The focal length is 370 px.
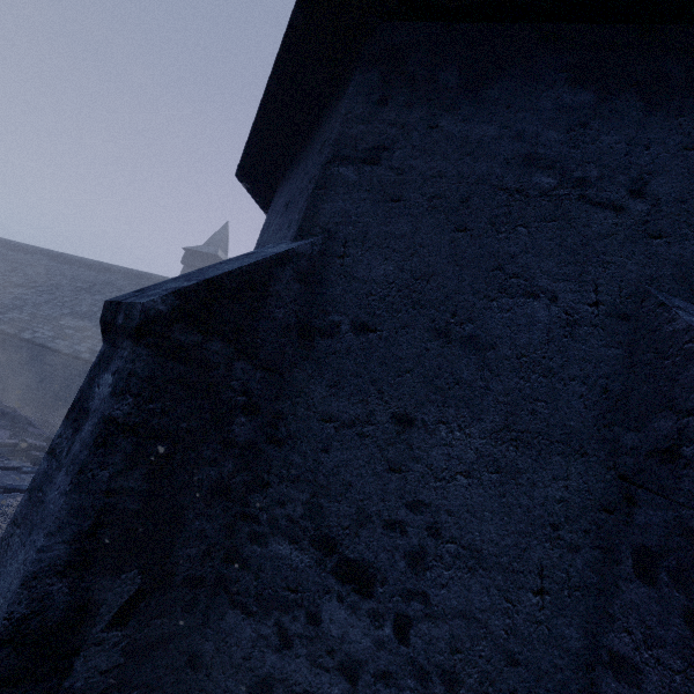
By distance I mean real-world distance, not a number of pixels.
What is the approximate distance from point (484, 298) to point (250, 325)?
63.7 inches

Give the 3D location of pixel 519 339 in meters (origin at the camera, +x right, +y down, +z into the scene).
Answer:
(1.16, -0.05, 2.46)

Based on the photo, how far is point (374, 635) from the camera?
87.5 inches

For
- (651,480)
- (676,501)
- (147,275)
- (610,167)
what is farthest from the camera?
(147,275)

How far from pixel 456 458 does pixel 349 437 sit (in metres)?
0.71

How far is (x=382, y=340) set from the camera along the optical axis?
2662 millimetres

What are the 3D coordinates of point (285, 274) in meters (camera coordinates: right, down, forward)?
(-0.44, -0.52, 2.65)

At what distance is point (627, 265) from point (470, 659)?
2.61 metres

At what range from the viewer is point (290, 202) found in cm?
408

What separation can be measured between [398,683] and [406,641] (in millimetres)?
217

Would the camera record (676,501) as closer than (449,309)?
Yes

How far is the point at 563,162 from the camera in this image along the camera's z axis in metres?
2.69

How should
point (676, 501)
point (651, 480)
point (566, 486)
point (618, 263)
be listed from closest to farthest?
point (676, 501) → point (651, 480) → point (566, 486) → point (618, 263)

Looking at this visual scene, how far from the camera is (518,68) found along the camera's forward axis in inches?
117

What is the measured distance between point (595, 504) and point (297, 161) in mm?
4922

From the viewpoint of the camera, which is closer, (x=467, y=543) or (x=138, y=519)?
(x=138, y=519)

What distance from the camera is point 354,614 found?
227cm

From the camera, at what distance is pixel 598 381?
7.51 ft

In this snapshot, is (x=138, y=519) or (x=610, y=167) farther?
(x=610, y=167)

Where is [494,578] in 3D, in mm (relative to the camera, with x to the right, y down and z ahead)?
(864, 1357, 2157)

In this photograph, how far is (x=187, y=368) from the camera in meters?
2.18

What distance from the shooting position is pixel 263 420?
8.77 feet

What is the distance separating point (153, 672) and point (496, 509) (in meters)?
2.30
